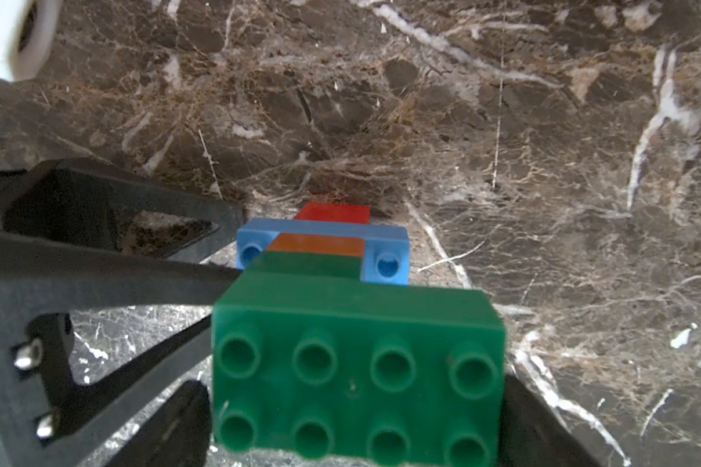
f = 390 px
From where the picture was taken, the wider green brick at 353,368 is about 3.3 in away.
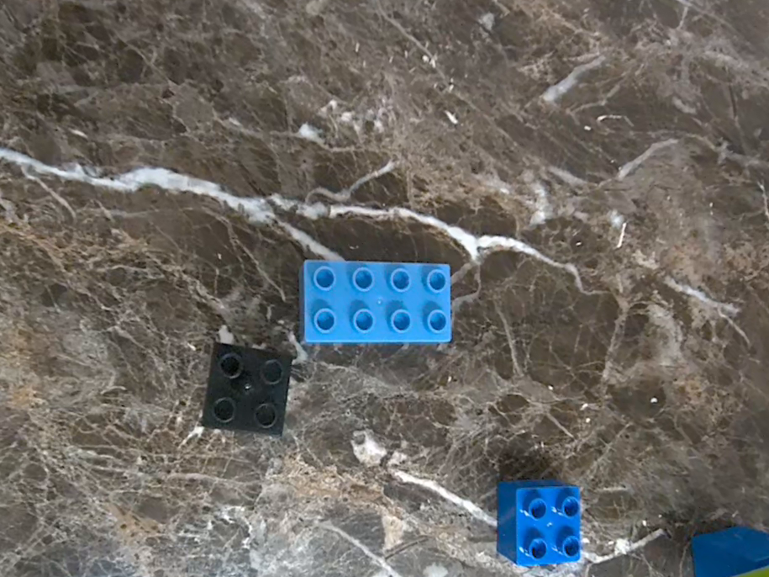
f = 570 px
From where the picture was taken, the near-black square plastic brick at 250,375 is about 8.8 in away.
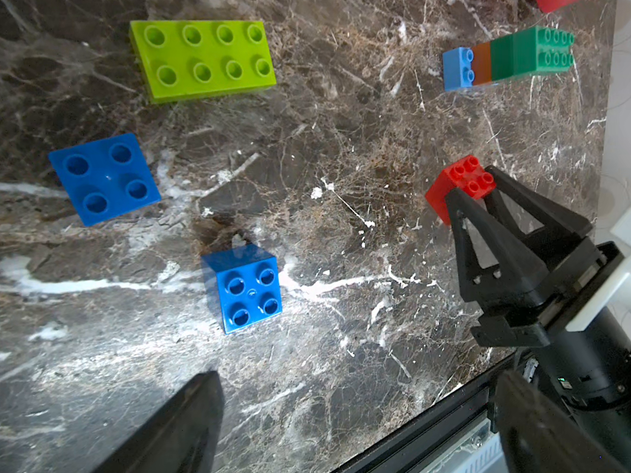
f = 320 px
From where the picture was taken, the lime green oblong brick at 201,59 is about 6.2 in away.
